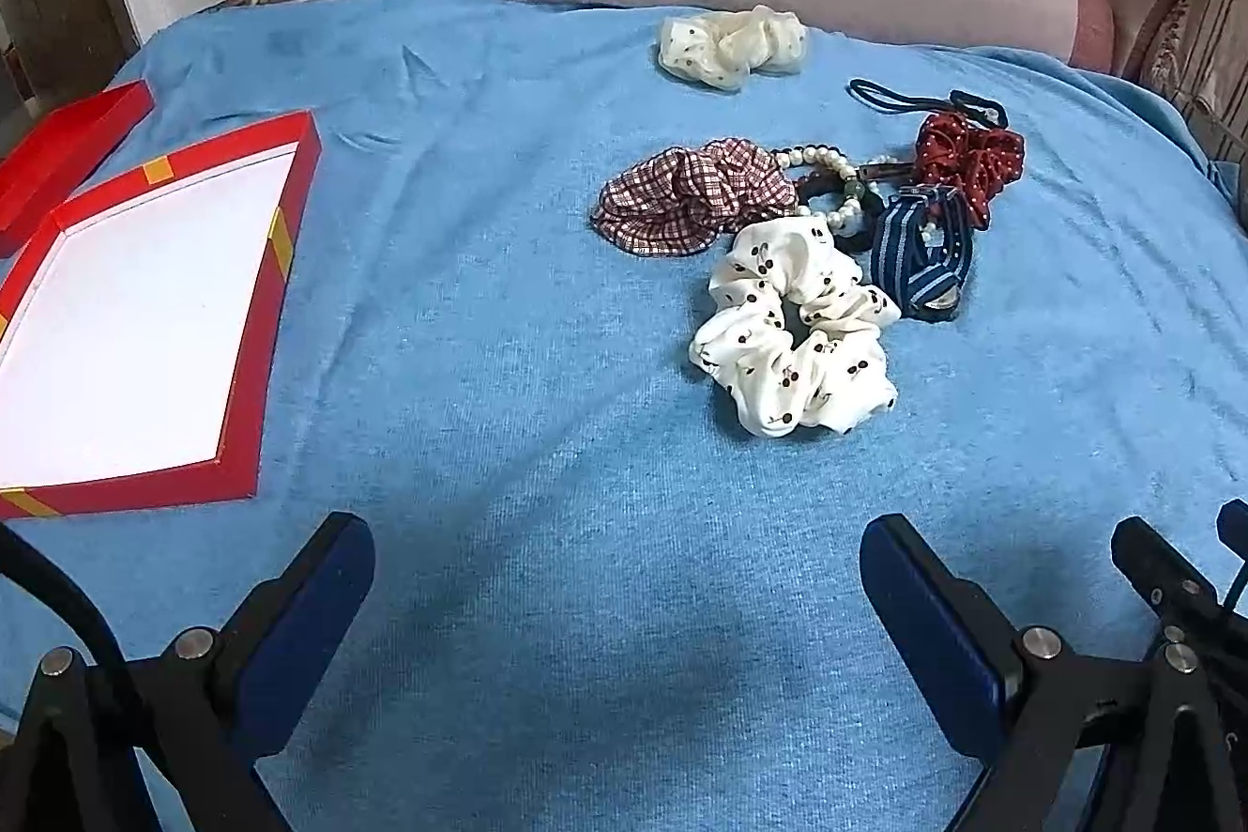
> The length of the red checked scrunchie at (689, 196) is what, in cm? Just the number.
9.2
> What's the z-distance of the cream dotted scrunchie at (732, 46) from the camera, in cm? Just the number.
36.7
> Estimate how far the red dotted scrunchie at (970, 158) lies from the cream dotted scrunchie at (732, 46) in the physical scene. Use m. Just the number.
0.185
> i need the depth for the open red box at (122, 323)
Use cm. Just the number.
23.5
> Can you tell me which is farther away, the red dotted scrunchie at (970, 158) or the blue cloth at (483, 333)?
red dotted scrunchie
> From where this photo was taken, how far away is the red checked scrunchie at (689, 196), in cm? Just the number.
25.3
